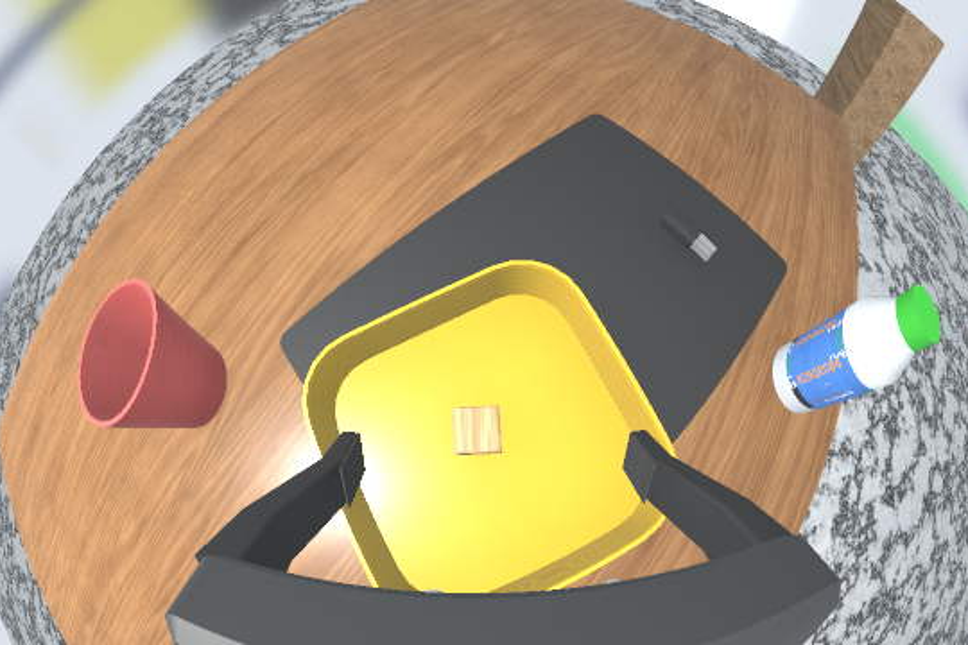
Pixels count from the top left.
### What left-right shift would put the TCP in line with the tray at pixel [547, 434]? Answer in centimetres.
2.9 cm to the right

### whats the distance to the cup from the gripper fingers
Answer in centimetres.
17.2 cm

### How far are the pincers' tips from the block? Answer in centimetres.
2.9 cm

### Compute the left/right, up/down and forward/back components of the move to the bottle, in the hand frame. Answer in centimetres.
18.0 cm to the right, 4.3 cm up and 1.5 cm back

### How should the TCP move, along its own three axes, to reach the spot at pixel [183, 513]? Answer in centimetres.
20.8 cm to the left, 8.3 cm down and 1.9 cm forward

